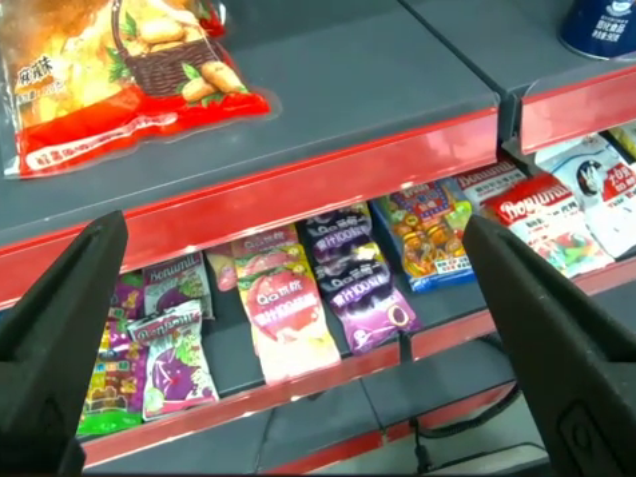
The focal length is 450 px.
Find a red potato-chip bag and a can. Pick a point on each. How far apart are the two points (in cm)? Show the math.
Red potato-chip bag: pixel (107, 86), depth ≈ 28.9 cm
Can: pixel (611, 27), depth ≈ 30.7 cm
Offset in the image plane ≈ 34.5 cm
Depth offset = 30.7 - 28.9 = 1.8 cm
Straight-line distance = √(offset in the image plane² + depth offset²) = √(34.5² + 1.8²) = 34.5 cm
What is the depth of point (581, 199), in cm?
72.1
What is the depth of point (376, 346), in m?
0.639
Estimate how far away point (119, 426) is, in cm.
60.6
